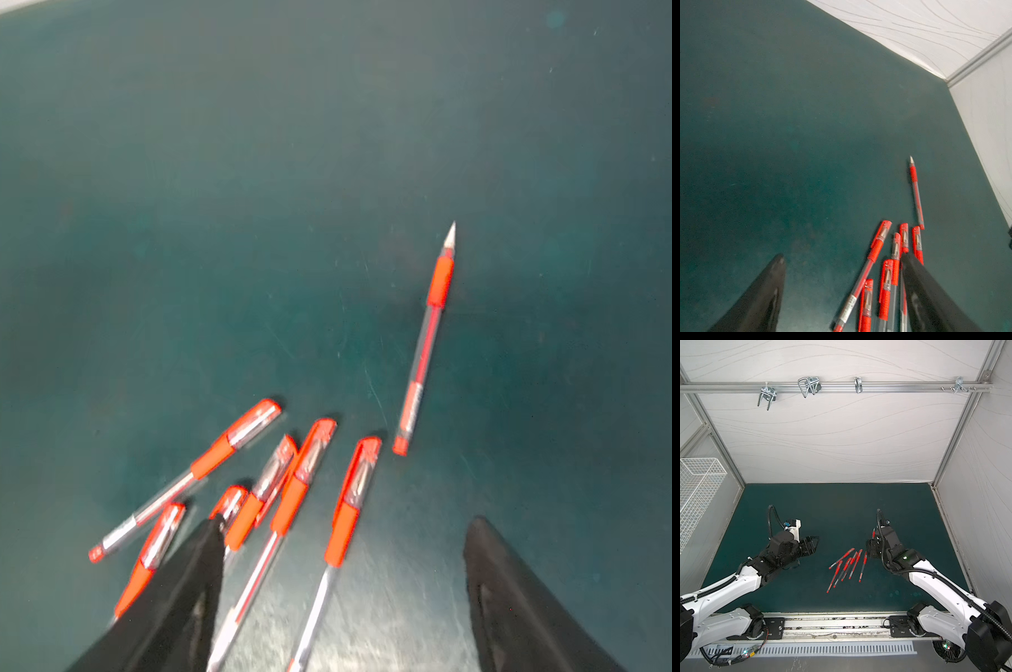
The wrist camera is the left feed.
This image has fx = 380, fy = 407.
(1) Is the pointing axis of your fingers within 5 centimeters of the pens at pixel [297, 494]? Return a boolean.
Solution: false
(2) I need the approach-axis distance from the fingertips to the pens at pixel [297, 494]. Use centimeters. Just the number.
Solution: 9.4
